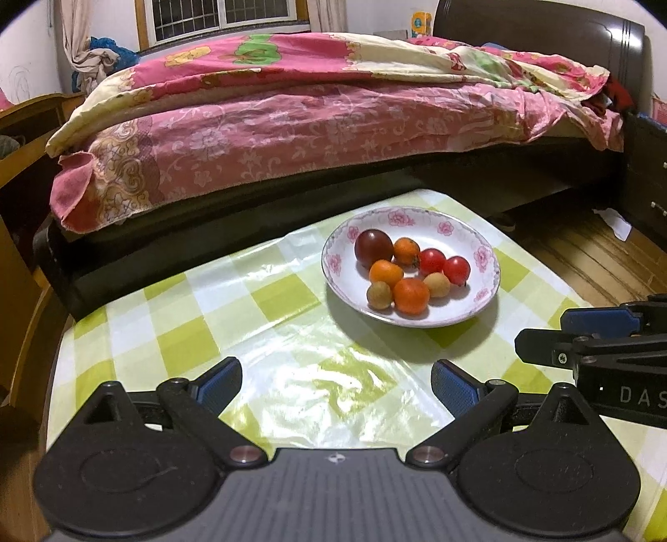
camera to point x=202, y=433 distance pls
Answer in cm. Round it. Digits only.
7
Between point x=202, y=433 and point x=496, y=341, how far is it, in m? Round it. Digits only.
0.27
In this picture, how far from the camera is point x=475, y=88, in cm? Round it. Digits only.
44
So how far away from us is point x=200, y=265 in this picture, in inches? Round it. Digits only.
13
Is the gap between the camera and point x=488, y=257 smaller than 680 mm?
yes
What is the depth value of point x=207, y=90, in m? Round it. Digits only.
0.30
